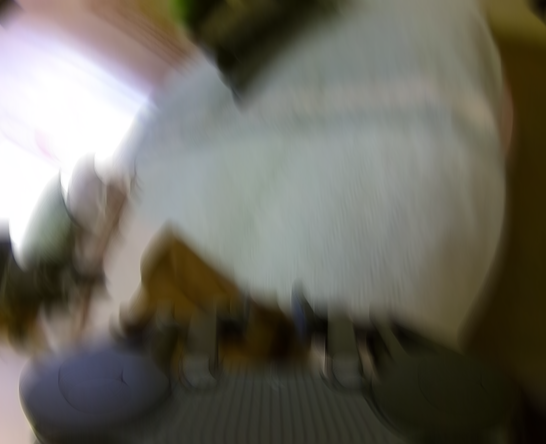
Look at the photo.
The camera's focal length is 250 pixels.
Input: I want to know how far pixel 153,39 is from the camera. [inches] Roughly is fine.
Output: 51
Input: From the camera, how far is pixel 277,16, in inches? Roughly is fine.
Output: 13
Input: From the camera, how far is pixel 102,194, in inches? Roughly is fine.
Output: 27
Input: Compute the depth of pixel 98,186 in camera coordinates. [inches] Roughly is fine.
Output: 28
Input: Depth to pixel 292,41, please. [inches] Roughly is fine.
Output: 15
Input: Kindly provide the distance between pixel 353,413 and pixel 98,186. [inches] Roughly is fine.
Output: 36
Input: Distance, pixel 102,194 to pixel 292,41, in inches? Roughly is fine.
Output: 28
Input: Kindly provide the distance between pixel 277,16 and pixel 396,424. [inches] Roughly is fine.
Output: 21
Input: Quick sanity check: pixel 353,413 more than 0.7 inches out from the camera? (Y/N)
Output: Y
